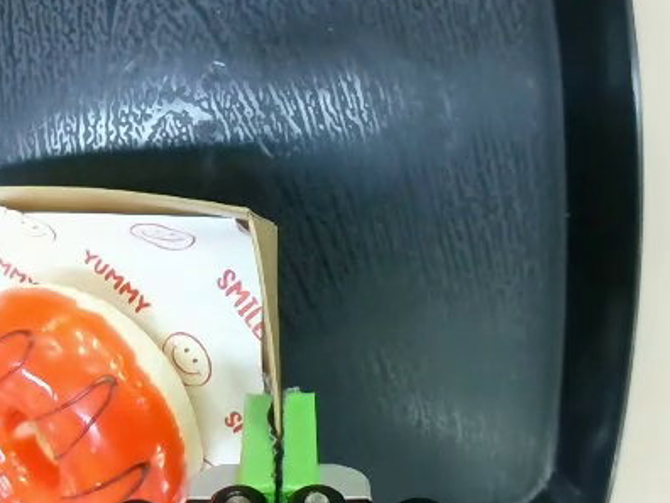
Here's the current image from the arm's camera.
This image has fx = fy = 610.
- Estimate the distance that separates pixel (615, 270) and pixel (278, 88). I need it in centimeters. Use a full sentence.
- Pixel (278, 88) lies at a distance from pixel (615, 270) of about 13.5 centimetres.
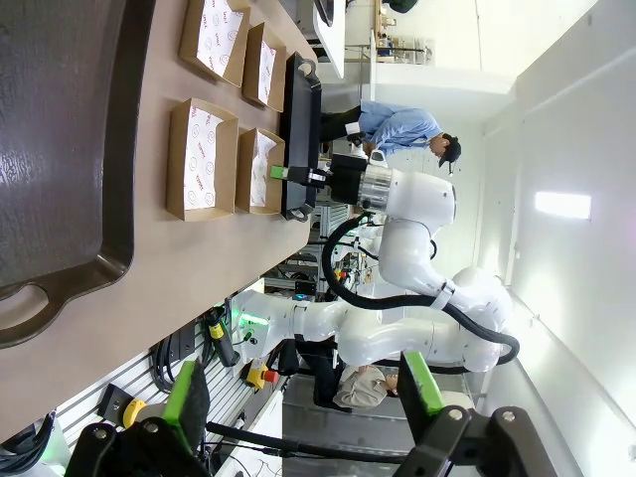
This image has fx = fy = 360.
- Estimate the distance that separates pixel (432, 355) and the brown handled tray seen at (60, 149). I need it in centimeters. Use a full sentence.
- The brown handled tray seen at (60, 149) lies at a distance from pixel (432, 355) of about 86.3 centimetres.
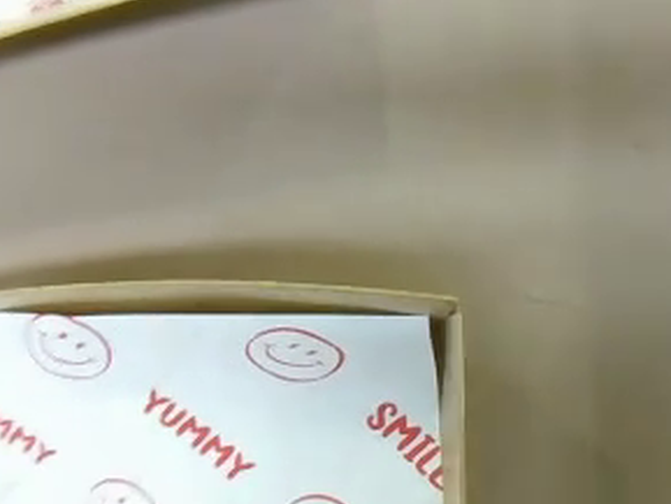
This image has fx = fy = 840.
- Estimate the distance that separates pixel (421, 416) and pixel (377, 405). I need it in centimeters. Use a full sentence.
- Pixel (377, 405) lies at a distance from pixel (421, 416) of about 0.8 centimetres.
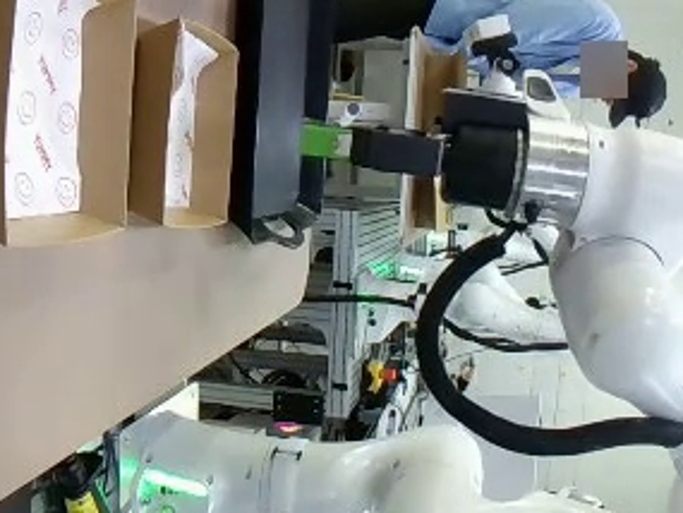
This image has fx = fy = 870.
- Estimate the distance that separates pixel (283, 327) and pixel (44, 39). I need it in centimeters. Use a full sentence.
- Pixel (44, 39) lies at a distance from pixel (283, 327) of about 216.7 centimetres.
